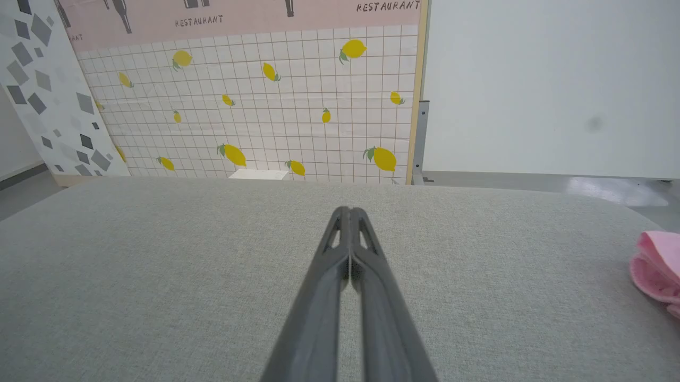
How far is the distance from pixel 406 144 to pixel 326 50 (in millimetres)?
394

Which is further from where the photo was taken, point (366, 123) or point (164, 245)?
point (366, 123)

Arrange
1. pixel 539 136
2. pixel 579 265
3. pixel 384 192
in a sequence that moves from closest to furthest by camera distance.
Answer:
pixel 579 265, pixel 384 192, pixel 539 136

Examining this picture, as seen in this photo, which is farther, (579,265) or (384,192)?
(384,192)

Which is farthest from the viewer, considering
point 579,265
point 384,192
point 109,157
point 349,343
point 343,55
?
point 109,157

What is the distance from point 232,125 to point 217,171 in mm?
236

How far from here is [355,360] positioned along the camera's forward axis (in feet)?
0.641

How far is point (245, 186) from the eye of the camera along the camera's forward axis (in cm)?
47.0

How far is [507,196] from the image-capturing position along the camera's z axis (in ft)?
1.306

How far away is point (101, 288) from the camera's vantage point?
0.874 feet

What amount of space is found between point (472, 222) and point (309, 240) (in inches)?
8.17

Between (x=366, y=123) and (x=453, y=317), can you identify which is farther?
(x=366, y=123)

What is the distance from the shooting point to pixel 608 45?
800 mm

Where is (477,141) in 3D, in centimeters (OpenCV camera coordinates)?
(54.0, -18.8, 102.4)

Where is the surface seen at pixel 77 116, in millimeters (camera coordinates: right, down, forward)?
(-1138, -317, 1093)

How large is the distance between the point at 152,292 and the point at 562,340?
368 millimetres

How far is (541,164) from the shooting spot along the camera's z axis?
1.022 meters

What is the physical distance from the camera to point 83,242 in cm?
33.7

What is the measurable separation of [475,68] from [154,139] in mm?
1275

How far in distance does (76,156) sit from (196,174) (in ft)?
2.171

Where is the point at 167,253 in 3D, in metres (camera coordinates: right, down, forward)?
(-0.205, 0.076, 0.308)

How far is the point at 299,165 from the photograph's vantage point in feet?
3.342

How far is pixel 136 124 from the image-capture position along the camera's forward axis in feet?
3.489
